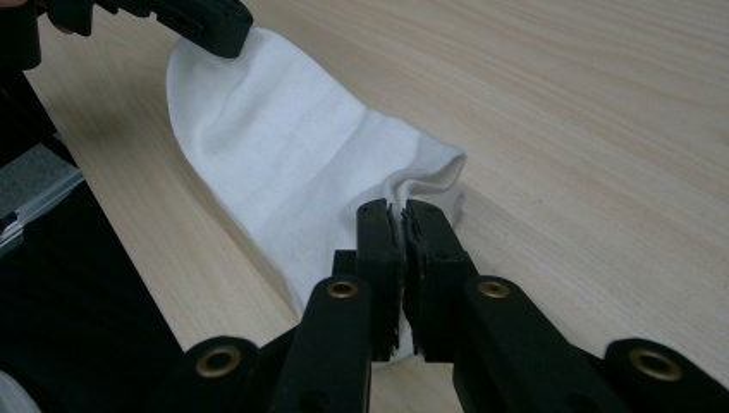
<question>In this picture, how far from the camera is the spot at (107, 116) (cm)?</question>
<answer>I'd say 26.0 centimetres.</answer>
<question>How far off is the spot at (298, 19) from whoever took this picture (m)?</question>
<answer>Somewhere near 0.274 metres.</answer>
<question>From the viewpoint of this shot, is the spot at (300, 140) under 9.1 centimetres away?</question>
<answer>nope</answer>
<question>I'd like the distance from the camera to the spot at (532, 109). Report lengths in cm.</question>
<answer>Around 19.6 centimetres.</answer>
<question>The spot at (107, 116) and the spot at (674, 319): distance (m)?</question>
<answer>Just about 0.336 metres.</answer>
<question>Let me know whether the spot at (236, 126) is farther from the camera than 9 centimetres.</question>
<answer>yep</answer>
